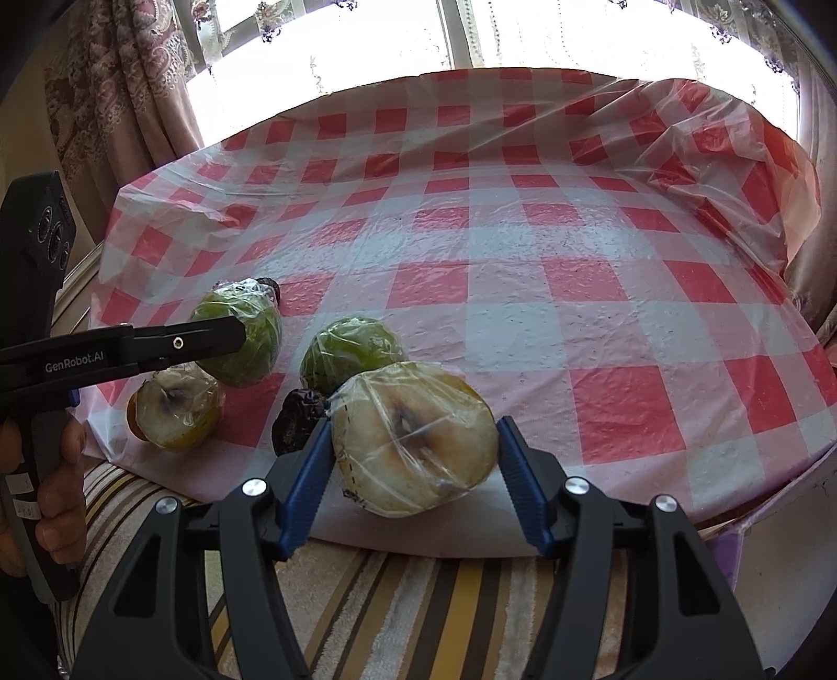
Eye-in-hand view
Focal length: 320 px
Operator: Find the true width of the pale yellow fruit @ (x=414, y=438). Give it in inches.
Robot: 2 in
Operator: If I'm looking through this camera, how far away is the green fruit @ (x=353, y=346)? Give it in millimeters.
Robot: 157 mm
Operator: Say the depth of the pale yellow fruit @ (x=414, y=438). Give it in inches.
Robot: 4 in
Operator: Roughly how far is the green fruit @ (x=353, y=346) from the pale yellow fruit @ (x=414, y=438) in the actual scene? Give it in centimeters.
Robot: 6 cm
